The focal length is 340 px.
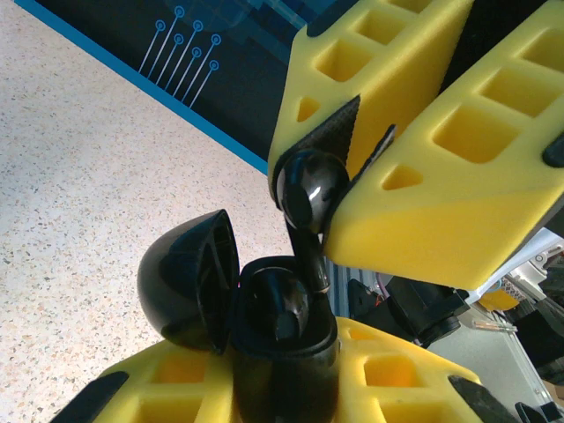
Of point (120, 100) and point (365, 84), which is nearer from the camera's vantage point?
point (365, 84)

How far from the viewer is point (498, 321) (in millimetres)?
852

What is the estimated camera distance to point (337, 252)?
2.55 inches

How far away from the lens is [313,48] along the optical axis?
77mm

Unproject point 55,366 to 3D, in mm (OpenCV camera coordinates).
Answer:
(-163, 111, 244)

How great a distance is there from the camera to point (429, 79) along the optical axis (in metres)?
0.086

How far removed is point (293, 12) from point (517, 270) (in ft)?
3.782

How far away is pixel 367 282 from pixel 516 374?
0.424 metres

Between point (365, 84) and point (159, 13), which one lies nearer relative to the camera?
point (365, 84)

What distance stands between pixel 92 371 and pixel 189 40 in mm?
549

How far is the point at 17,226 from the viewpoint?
297 mm

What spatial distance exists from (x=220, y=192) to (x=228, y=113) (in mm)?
216

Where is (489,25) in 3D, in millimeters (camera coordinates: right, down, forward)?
(56, -50, 91)

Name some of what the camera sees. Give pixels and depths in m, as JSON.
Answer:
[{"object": "open charging case", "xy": [269, 348], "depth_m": 0.057}, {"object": "earbud", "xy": [308, 187], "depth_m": 0.057}]

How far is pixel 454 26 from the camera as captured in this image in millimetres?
79

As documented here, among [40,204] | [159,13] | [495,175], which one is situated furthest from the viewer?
[159,13]

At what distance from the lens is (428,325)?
0.387m

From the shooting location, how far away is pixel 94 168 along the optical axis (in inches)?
15.62
